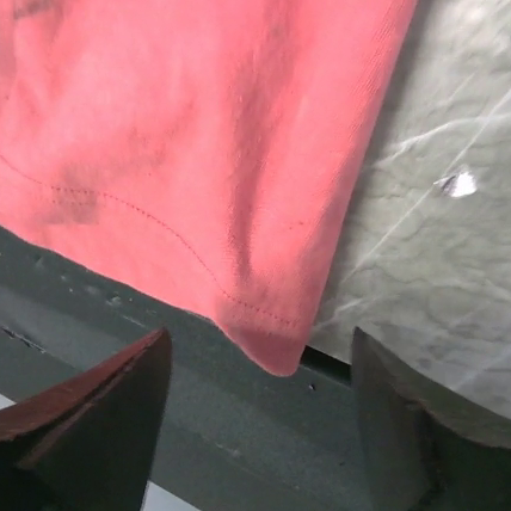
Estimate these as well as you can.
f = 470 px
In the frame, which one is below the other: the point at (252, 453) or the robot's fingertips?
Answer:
The point at (252, 453)
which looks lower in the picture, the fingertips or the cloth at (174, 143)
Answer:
The fingertips
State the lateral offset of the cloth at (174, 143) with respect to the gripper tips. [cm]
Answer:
Left 2.5 cm
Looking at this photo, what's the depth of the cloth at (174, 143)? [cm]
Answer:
14.0 cm
